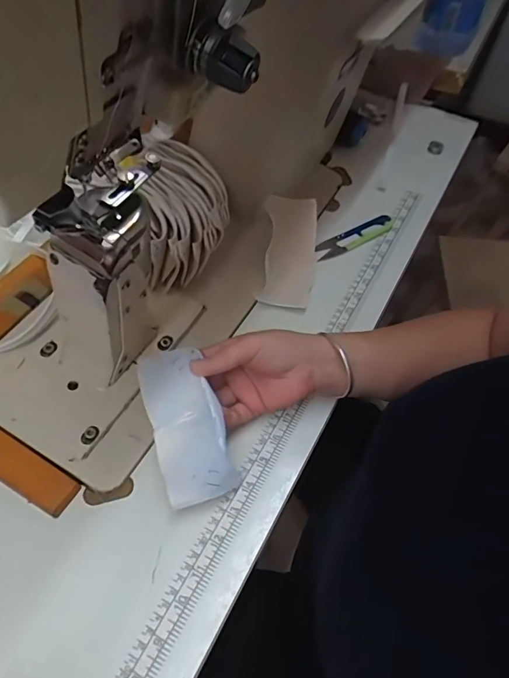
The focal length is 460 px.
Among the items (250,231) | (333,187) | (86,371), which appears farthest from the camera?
(333,187)

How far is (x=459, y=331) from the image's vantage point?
412 millimetres

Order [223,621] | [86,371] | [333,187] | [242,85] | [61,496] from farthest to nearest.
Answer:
[333,187] > [86,371] > [61,496] > [223,621] > [242,85]

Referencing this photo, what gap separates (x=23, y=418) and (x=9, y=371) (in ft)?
0.16

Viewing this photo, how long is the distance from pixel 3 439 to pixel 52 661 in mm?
178

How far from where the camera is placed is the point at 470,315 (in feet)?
1.39

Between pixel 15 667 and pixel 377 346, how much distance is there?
373mm

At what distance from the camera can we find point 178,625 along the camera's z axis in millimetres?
344

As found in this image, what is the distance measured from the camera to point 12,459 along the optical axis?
15.63 inches

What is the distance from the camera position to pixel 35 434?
409 millimetres

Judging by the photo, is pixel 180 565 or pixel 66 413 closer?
pixel 180 565

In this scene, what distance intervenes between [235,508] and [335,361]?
0.15 metres

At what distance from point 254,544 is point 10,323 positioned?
31.8 centimetres

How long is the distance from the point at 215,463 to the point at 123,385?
124 mm

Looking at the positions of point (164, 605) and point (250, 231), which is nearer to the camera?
point (164, 605)

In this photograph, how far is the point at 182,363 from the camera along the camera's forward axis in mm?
395

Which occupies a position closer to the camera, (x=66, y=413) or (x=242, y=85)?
(x=242, y=85)

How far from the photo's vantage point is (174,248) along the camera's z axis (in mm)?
445

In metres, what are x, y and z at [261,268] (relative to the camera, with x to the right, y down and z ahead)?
(0.009, -0.082, 0.539)

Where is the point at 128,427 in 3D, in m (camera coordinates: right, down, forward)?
(-0.116, 0.081, 0.422)

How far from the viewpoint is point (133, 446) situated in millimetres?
418

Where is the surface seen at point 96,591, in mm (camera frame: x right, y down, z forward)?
(-124, 199, 361)

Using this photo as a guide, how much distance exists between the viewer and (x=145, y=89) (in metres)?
0.23
